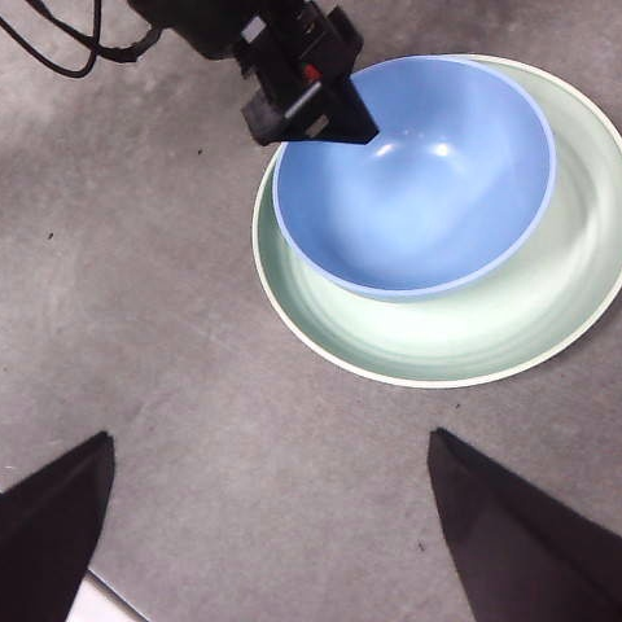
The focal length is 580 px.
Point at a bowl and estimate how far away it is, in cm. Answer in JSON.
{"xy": [415, 182], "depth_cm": 35.4}
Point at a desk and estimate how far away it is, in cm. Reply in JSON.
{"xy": [105, 261], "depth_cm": 39.6}
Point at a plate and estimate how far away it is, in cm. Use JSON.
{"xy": [469, 331], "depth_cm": 31.2}
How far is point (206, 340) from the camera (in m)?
0.355
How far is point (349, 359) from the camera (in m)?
0.316
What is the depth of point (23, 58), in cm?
49.3
